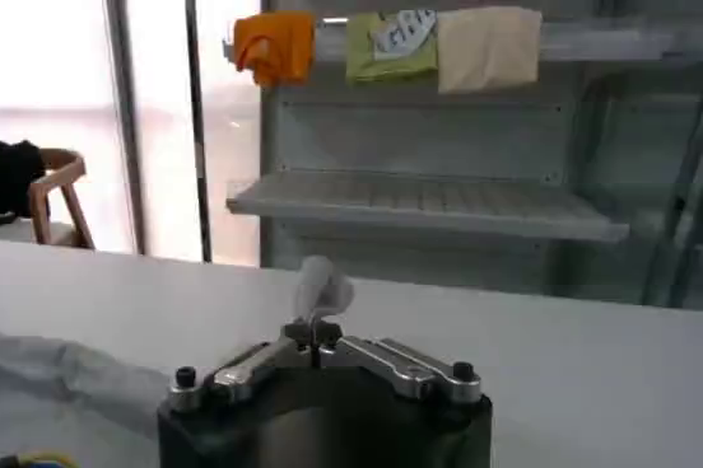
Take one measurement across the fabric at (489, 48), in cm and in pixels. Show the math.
Physical span ≈ 18.8 cm
Opposite edges: (439, 50), (538, 48)
Span in the image = √((538 − 439)² + (50 − 48)²) = 99 px
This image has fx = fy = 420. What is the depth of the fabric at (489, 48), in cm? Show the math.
Depth = focal length × physical span / span in the image = 420 × 18.8 / 99 = 79.8 cm
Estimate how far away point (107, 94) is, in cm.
175.9
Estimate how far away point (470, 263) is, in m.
1.311
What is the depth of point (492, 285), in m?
1.319
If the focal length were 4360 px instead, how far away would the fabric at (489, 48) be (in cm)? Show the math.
Depth = focal length × physical span / span in the image = 4360 × 18.8 / 99 = 828.0 cm
